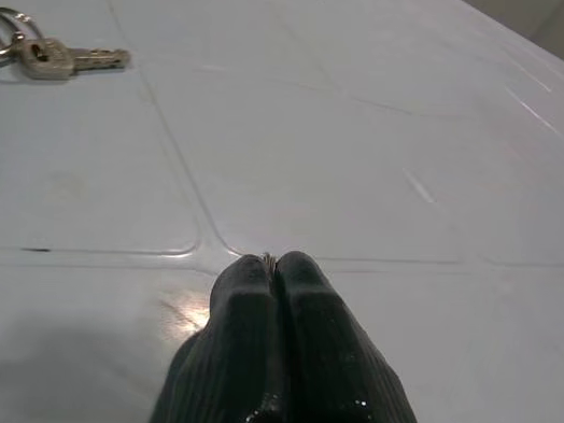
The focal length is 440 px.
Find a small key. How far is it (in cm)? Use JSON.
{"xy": [47, 59], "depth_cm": 15.5}
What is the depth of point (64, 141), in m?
0.141
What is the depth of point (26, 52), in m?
0.153
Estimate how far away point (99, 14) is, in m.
0.201
